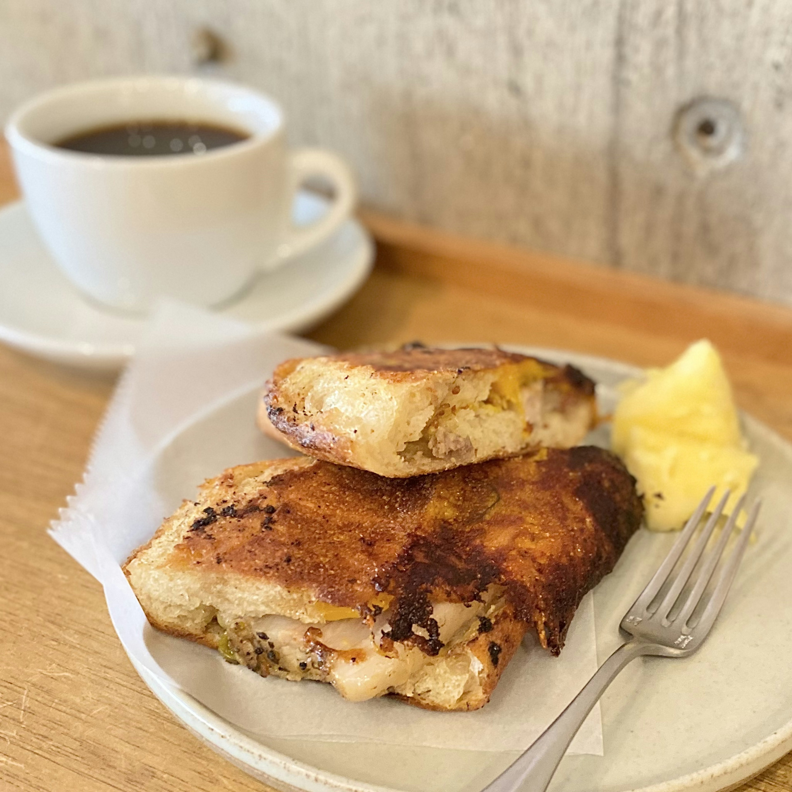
Is the white coffee cup nearer the camera than the chicken filling at x=351, y=646, or is it the reverse?
the chicken filling
Which is at a greater distance from the camera, the pineapple wedge or the toasted bread slice at x=390, y=569?
the pineapple wedge
What depth does the camera see the point at x=320, y=32 at? I need it in centimeters. Roughly is fine.
47 cm
I want to know how far the point at x=542, y=177 is from the camera. I need it in centimeters. Roughly is fine.
46 cm
Please compare the point at x=4, y=280 and the point at x=314, y=579 and say which is nearer to the camera.
the point at x=314, y=579
If I drew a straight line from the white coffee cup at x=167, y=193 to the chicken filling at x=351, y=646, how long would it be? I need it in centimeters. Roughly is fine.
18 cm
